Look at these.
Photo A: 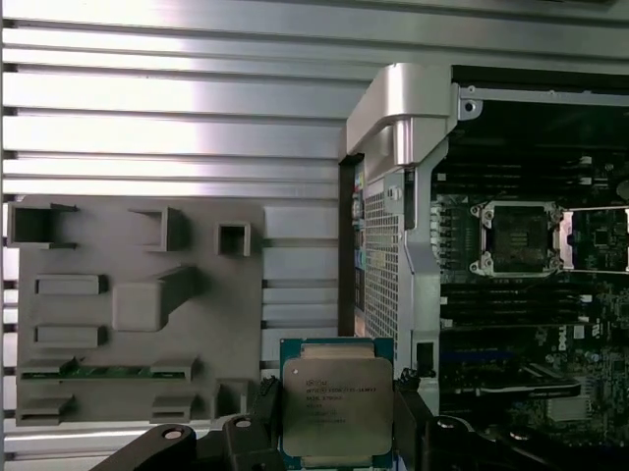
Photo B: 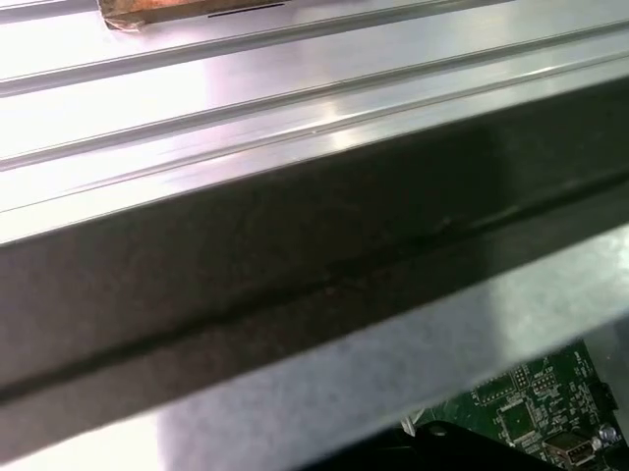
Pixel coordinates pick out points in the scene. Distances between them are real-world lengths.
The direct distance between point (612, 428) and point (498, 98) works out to 0.19 m.
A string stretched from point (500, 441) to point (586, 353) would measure 0.06 m.
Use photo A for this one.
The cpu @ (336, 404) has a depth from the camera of 0.15 m.
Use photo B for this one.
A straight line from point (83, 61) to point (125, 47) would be 0.02 m long.
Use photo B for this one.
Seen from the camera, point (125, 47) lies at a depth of 0.20 m.
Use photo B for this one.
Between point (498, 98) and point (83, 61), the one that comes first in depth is point (83, 61).
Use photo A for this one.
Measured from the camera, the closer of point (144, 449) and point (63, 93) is point (144, 449).
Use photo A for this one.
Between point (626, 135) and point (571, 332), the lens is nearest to point (626, 135).
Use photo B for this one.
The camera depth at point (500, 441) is 0.18 m.
